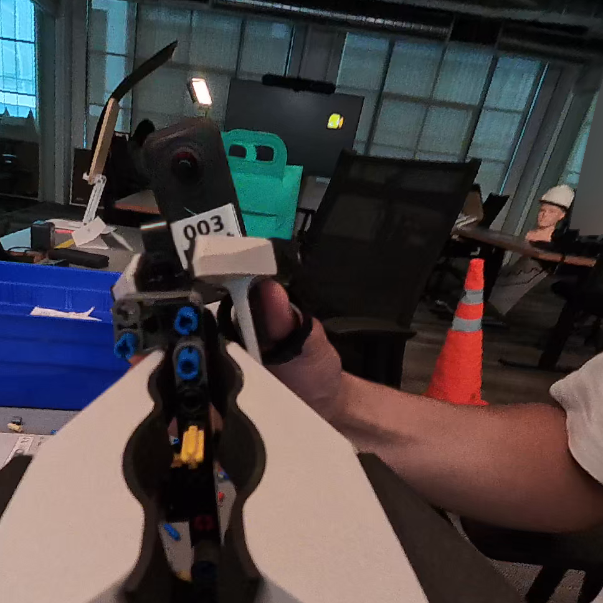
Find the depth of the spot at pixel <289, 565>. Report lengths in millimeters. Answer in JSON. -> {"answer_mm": 68}
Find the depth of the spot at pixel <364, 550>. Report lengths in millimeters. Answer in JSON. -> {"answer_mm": 73}
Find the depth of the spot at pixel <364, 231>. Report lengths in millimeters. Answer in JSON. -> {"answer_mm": 1457}
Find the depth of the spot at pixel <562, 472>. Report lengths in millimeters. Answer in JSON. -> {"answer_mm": 448}
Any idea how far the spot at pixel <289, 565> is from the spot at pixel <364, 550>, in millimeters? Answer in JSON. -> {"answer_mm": 12}
